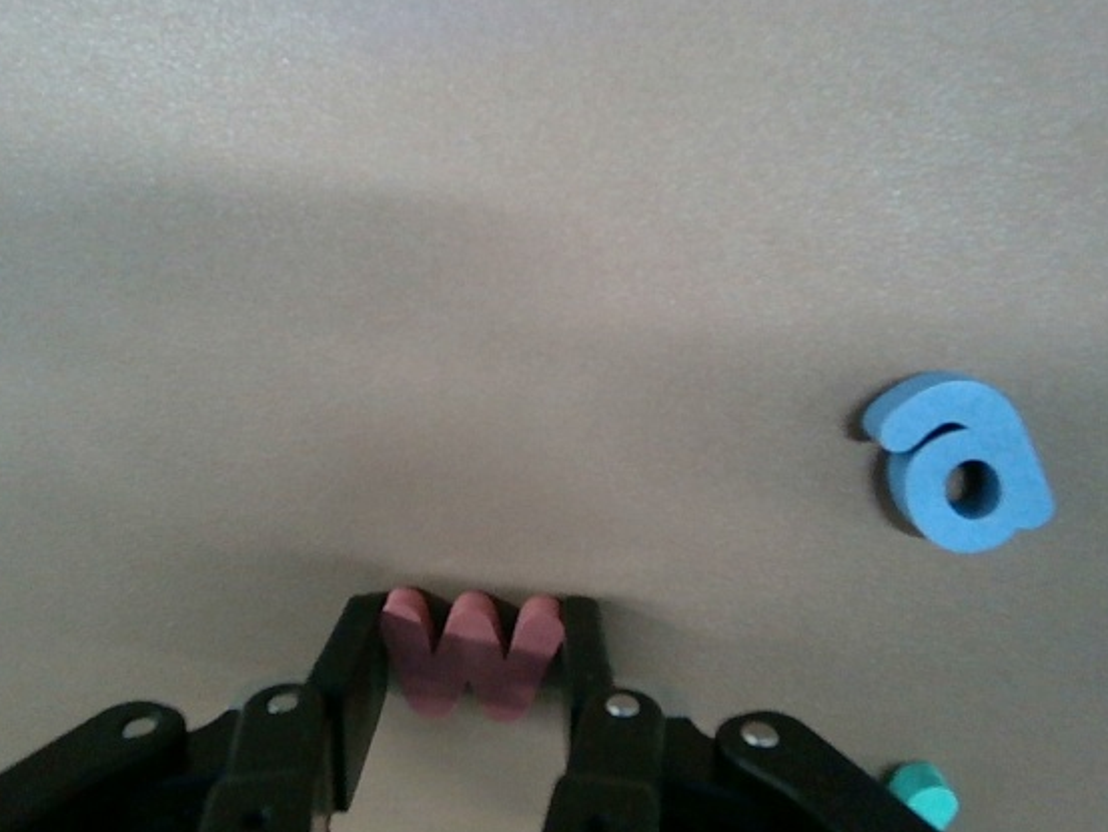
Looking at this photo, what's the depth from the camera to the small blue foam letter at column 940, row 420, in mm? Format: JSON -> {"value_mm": 137}
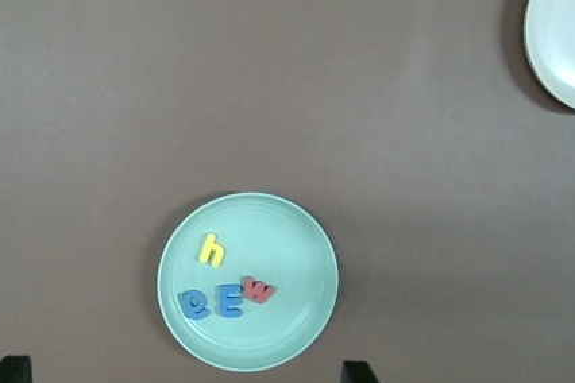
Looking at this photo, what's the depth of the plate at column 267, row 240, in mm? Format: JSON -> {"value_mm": 589}
